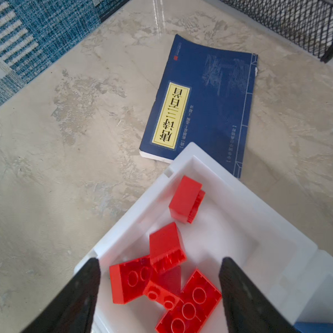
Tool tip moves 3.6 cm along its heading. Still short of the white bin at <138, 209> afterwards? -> yep
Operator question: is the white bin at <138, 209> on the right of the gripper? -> nope
